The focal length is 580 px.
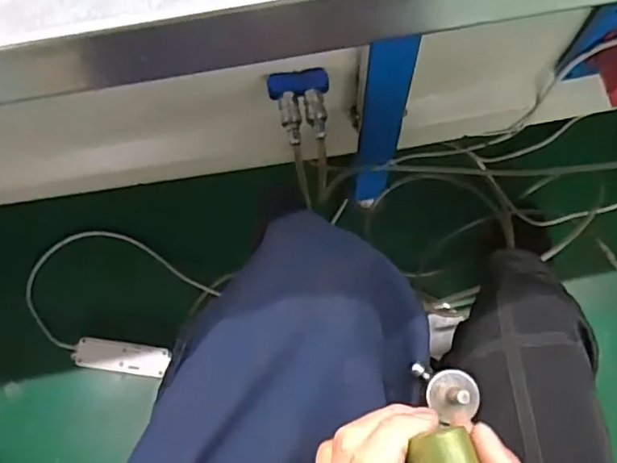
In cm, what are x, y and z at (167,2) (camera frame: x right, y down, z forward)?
(-7.0, -11.4, 29.3)

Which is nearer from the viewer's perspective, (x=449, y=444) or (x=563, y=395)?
(x=449, y=444)

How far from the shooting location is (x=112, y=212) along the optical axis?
1.162 meters

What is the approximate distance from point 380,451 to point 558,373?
0.800 ft

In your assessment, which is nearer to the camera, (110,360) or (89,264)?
(110,360)

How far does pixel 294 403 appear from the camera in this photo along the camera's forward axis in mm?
393

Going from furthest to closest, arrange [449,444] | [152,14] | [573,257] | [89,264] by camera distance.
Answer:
1. [89,264]
2. [573,257]
3. [152,14]
4. [449,444]

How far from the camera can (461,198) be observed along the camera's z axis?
0.923 metres

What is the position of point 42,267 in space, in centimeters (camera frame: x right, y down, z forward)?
(-45.4, 6.1, 100.5)

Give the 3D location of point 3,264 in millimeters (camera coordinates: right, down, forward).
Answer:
(-567, 61, 1097)

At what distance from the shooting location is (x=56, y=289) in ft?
3.380

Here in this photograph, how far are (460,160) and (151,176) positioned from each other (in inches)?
19.16

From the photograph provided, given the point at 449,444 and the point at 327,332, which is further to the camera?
the point at 327,332

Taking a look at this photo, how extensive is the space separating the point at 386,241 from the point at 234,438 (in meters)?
0.625

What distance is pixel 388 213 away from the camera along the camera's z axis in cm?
96.5

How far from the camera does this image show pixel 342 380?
0.409 m

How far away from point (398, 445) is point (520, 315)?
247mm

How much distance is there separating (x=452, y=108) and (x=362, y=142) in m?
0.135

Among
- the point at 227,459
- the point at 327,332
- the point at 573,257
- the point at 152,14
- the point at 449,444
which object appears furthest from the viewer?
the point at 573,257

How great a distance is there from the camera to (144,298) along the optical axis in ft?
3.831

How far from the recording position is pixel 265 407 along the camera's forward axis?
391 millimetres

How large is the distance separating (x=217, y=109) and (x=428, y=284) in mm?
448

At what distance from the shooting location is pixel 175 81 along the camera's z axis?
2.304ft
